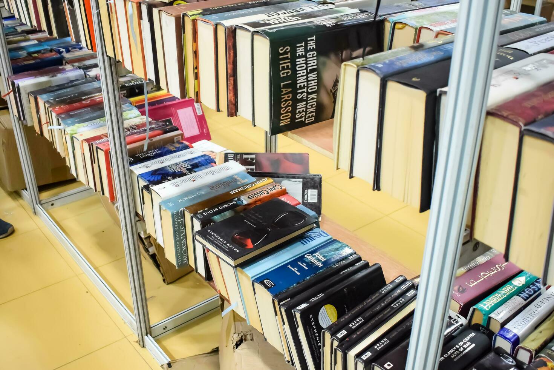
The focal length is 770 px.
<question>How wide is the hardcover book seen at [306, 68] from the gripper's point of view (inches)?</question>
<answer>Roughly 6.3 inches.</answer>
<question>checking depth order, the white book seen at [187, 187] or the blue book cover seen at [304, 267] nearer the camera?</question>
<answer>The blue book cover.</answer>
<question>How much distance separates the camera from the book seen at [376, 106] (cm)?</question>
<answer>Roughly 103.0 centimeters.</answer>
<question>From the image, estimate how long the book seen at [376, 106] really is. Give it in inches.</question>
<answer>Roughly 8.4 inches.</answer>
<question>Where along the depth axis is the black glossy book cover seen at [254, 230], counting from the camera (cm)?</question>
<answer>Roughly 138.0 centimeters.</answer>
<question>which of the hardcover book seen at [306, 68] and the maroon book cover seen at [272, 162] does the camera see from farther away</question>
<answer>The maroon book cover.</answer>
